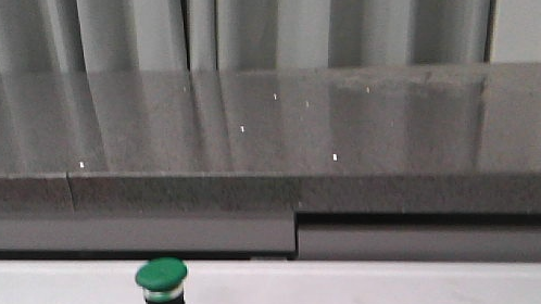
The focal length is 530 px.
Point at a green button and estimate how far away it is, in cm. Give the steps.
Position in the image: (162, 275)
Endpoints: (137, 274), (186, 274)
Size in the image = 186 - 137 = 49 px
Actual size ~ 3.5 cm
Depth = focal length * actual size / size in the image = 530 * 3.5 / 49 = 37.9 cm
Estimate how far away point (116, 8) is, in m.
1.075
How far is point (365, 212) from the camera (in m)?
0.513
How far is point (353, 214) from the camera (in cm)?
53.4
